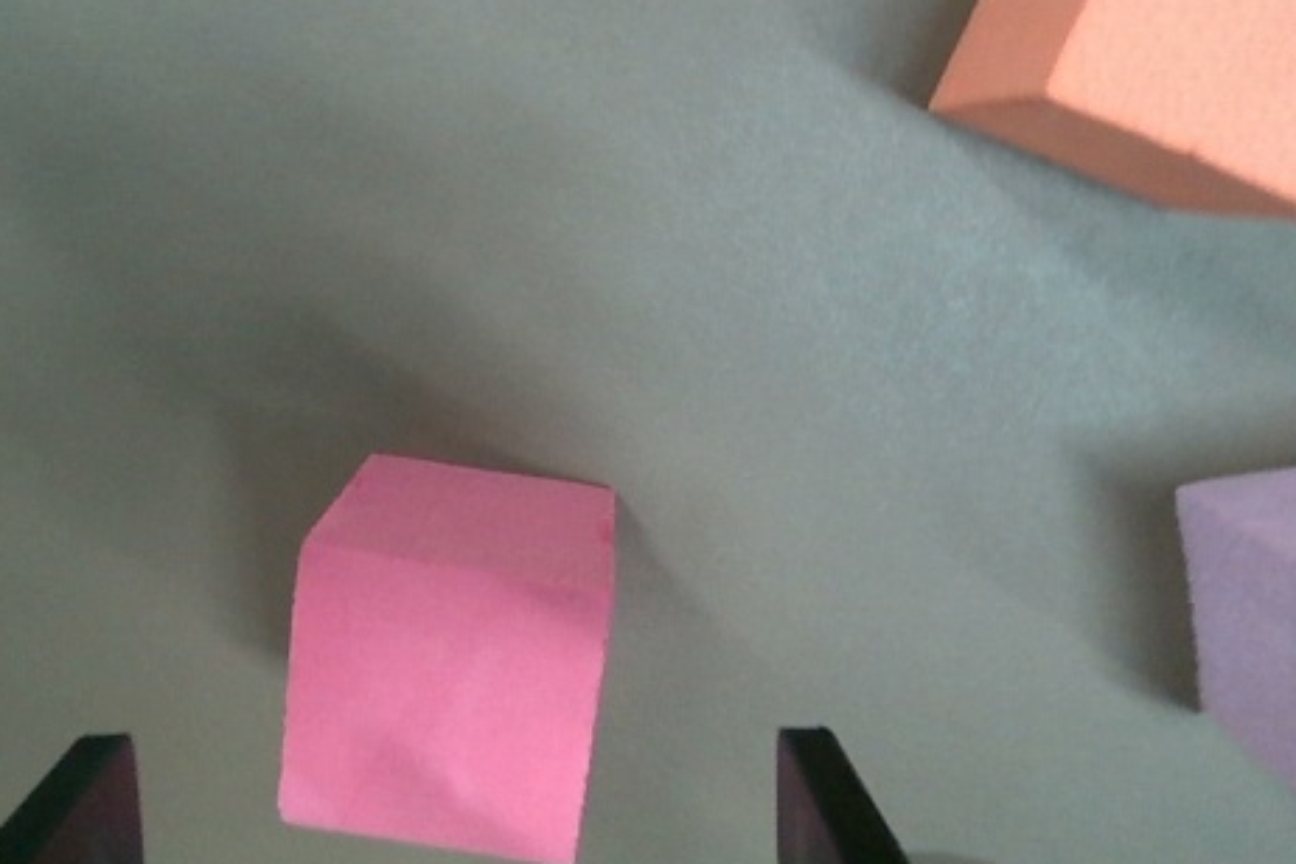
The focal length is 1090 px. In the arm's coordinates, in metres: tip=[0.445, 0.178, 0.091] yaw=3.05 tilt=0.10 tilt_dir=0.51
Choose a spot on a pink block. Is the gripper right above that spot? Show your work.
Pink block: pixel (453, 596)
Where the gripper would land: (482, 656)
Gap right in the image ≈ -0.005 m
Gap up in the image ≈ 0.012 m
Image right, in the arm's axes = (cos(yaw), sin(yaw)) = (cos(3.05), sin(3.05)) = (-0.996, 0.091)
Image up, in the arm's axes = (-sin(yaw), cos(yaw)) = (-0.091, -0.996)
Move = gap right * image right + gap up * image up = -0.005 * (-0.996, 0.091) + 0.012 * (-0.091, -0.996) = (0.004, -0.012) m
Target = tip + move = (0.445, 0.178) + (0.004, -0.012) = (0.449, 0.166) m
Length of the move = sqrt(0.004^2 + (-0.012)^2) = 0.013 m
Lined up (within 0.02 m)? 0.013 < 0.02, so yes
